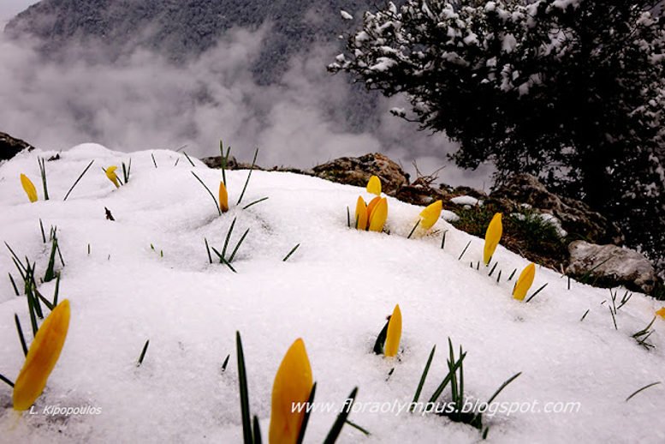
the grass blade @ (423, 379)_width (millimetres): 3
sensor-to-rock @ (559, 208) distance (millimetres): 1136
